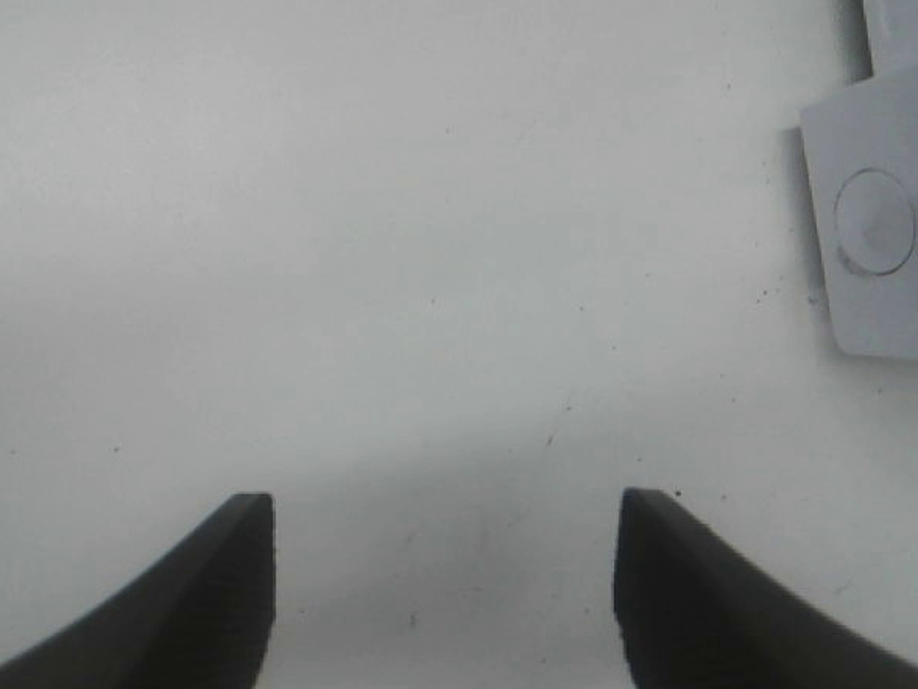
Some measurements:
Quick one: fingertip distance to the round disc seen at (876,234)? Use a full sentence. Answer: The round disc seen at (876,234) is located 213 millimeters from the end effector's fingertips.
